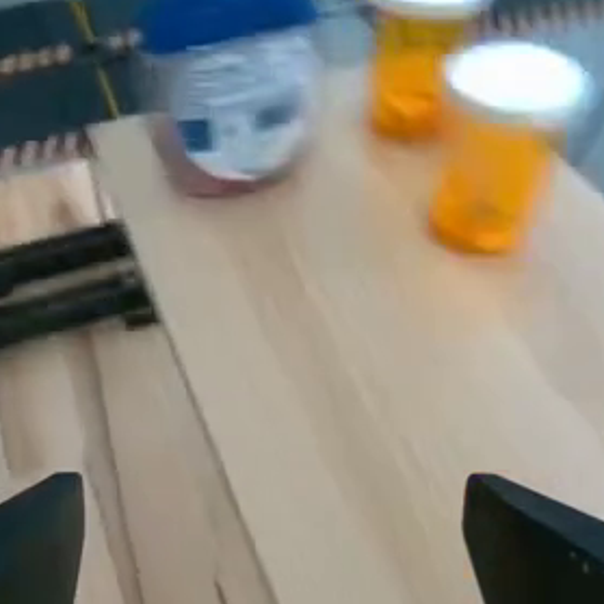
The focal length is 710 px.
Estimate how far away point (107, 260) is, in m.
0.498
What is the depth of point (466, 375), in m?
0.244
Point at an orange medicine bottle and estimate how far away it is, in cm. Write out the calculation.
Position in the image: (516, 83)
Edge pixels: (503, 249), (519, 42)
Apparent span = √((519 − 503)² + (249 − 42)²) = 208 px
Physical span ≈ 7.4 cm
Depth = focal length × physical span / apparent span = 710 × 7.4 / 208 = 25.3 cm
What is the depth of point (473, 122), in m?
0.236
